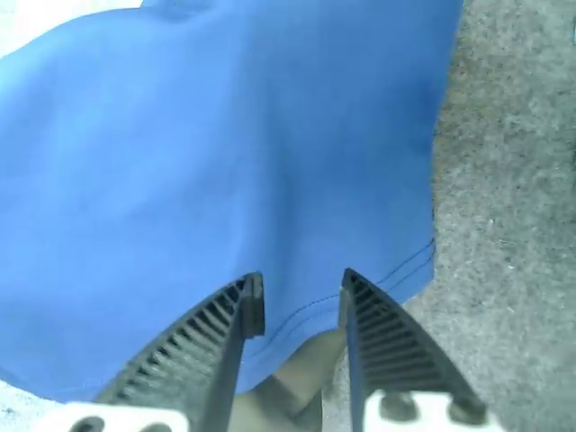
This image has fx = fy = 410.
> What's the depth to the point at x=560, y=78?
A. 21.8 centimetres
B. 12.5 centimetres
A. 21.8 centimetres
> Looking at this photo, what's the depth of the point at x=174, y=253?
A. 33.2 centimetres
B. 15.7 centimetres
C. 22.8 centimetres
B. 15.7 centimetres
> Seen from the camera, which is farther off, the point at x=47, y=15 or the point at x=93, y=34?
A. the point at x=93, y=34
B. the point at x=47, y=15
B. the point at x=47, y=15
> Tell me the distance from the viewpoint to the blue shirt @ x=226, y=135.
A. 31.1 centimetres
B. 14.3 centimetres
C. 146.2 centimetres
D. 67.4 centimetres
B. 14.3 centimetres
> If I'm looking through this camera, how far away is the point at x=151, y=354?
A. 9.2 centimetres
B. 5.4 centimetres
A. 9.2 centimetres
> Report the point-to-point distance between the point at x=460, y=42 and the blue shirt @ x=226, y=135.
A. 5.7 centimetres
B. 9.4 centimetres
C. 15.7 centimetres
C. 15.7 centimetres
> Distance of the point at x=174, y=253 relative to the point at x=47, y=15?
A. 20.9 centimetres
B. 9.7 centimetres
A. 20.9 centimetres
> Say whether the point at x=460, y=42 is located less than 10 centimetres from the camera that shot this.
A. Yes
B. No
B. No
